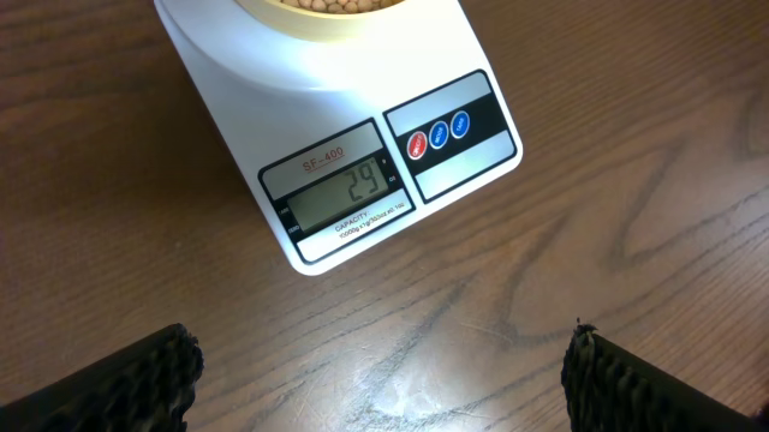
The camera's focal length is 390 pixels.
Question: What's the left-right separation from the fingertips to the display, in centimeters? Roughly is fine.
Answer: left: 4

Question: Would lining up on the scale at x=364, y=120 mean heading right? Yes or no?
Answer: no

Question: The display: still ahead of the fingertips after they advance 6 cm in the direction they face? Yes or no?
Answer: yes

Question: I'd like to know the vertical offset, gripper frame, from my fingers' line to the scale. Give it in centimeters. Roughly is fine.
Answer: up: 3

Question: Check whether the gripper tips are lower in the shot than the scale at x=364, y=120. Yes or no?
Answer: yes

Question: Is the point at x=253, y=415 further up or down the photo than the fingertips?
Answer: down

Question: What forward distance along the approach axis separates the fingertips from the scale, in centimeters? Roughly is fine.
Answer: 14

